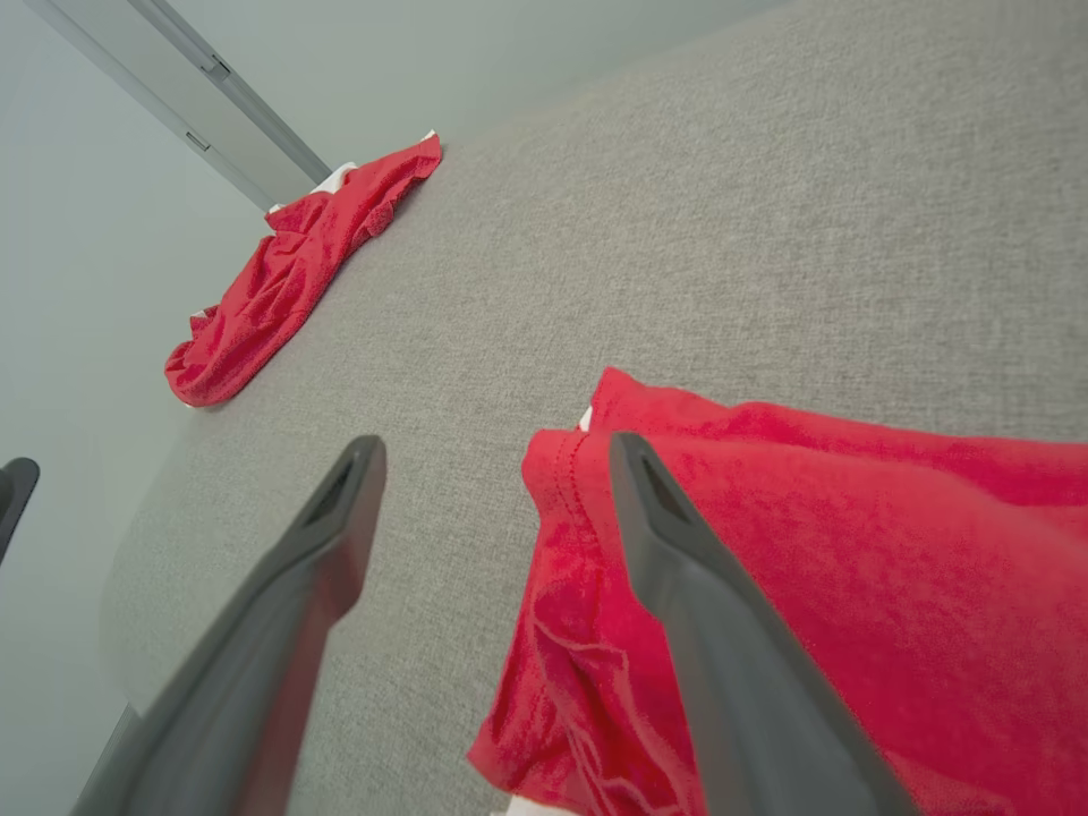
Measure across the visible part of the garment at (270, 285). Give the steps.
Actual size ≈ 25.2 cm
Endpoints: (176, 395), (380, 158)
Size in the image = √((380 - 176)² + (395 - 158)²) = 313 px
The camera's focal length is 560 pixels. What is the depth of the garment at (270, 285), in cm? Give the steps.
Distance = focal length · actual size / size in the image = 560 · 25.2 / 313 = 45.1 cm
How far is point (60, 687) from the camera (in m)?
0.815
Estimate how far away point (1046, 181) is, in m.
0.150
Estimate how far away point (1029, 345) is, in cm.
13.4
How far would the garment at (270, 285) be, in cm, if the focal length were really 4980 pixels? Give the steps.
Distance = focal length · actual size / size in the image = 4980 · 25.2 / 313 = 400.9 cm
